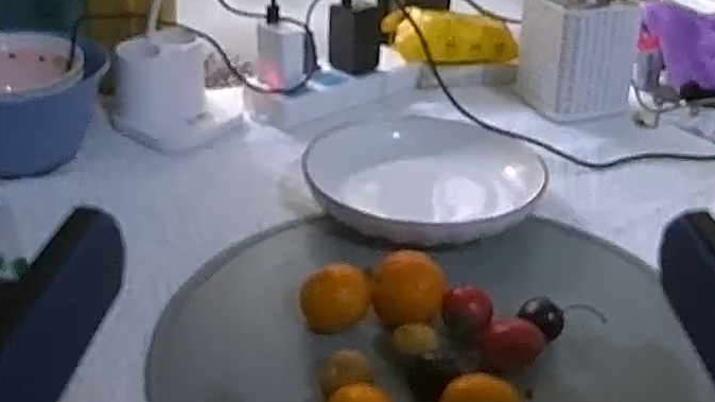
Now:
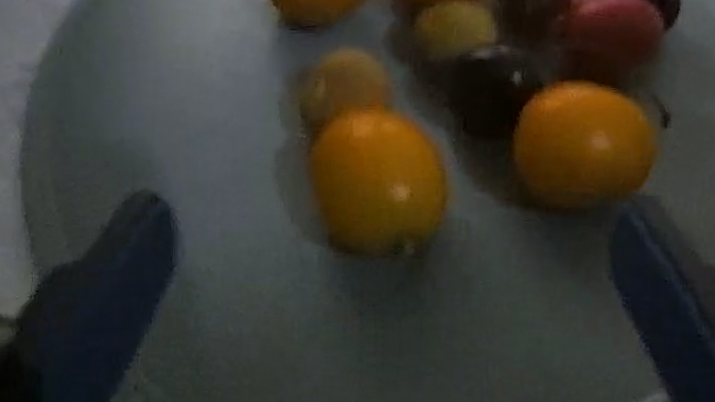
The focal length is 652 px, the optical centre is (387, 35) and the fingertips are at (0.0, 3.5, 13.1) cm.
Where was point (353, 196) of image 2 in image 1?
out of view
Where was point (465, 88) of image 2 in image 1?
[416, 374]
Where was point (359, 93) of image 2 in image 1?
[354, 375]
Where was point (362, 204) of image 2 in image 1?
out of view
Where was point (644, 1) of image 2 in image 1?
[534, 326]
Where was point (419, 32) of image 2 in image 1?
[393, 339]
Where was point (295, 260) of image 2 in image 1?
out of view
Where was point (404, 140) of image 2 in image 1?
[378, 400]
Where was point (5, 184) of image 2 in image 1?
out of view
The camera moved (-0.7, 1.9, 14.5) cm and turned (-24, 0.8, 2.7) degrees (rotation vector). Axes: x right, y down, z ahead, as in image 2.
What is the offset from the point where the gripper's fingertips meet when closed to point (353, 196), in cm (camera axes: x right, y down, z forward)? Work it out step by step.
Same point in image 1: out of view, so can't triangulate
Estimated depth ≈ 14.1 cm
Right of the camera = (x - centre x) × depth / focal length = (353 - 387) × 14.1 / 652 = -0.7 cm
Down from the camera = (y - centre y) × depth / focal length = (196 - 35) × 14.1 / 652 = 3.5 cm
From the fingertips = (right, down, depth) - fingertips = (-0.7, 3.5, 14.1) - (0.0, 3.5, 13.1) = (-0.7, 0.0, 1.0) cm
Between the fingers? maybe
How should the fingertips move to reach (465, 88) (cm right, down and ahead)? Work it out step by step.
Same point in image 1: (416, 374)
Lens distortion: too large to triangulate
Estimated depth ≈ 17.8 cm
Right of the camera = (x - centre x) × depth / focal length = (465 - 387) × 17.8 / 652 = 2.1 cm
Down from the camera = (y - centre y) × depth / focal length = (88 - 35) × 17.8 / 652 = 1.4 cm
From the fingertips = (right, down, depth) - fingertips = (2.1, 1.4, 17.8) - (0.0, 3.5, 13.1) = (2.1, -2.1, 4.7) cm
Between the fingers? no
